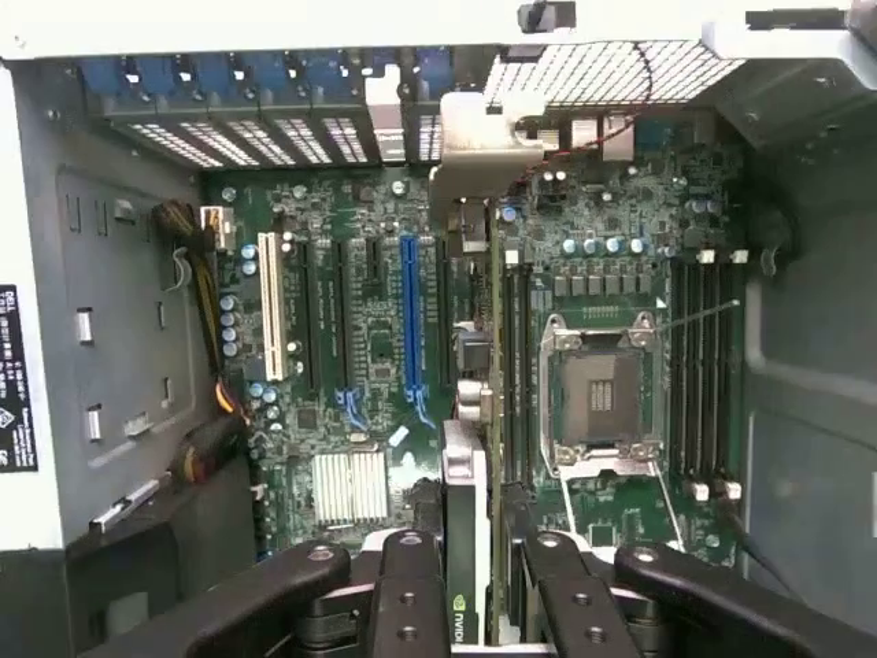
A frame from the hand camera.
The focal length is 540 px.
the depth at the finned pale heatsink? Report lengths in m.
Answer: 0.337
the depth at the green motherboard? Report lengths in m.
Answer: 0.332
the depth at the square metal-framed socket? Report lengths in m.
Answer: 0.339
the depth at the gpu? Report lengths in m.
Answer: 0.140
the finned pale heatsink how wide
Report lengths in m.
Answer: 0.045
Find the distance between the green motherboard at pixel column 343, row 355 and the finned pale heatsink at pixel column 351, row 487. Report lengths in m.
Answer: 0.083
